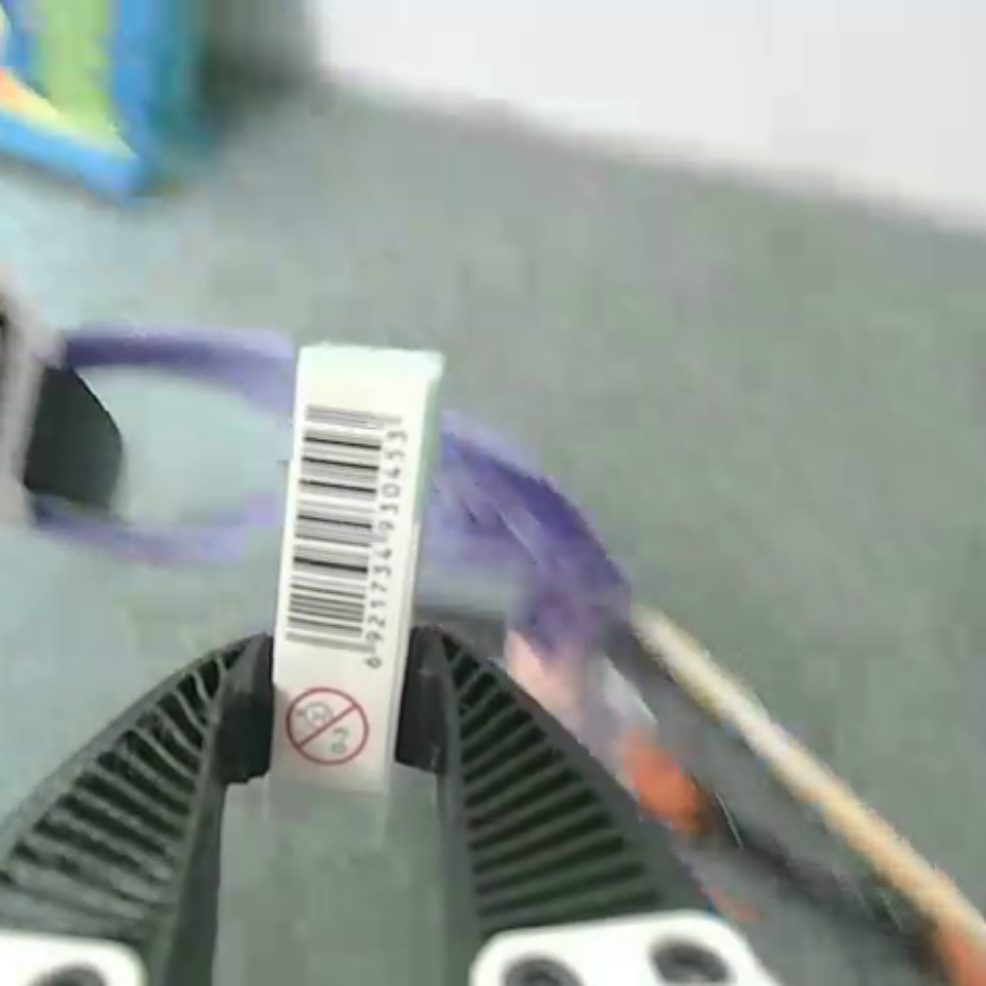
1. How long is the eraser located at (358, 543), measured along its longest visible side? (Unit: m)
approx. 0.058 metres
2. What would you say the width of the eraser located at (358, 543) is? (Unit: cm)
approx. 1.7 centimetres
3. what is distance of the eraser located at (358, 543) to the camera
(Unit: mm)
approx. 118 millimetres
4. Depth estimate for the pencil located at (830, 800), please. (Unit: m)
approx. 0.288 metres
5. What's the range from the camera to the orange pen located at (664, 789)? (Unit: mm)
approx. 296 millimetres
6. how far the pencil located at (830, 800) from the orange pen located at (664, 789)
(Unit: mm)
approx. 49 millimetres
